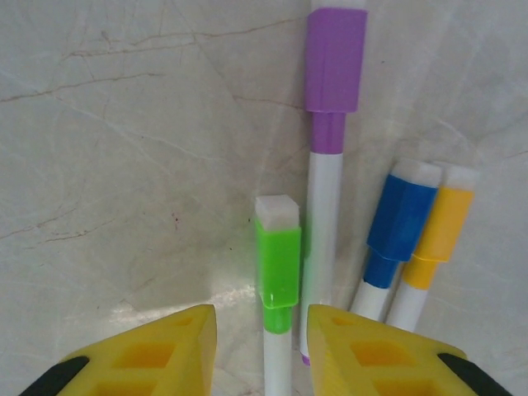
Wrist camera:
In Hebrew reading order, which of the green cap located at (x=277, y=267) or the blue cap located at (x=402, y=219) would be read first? The blue cap
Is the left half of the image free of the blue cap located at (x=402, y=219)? Yes
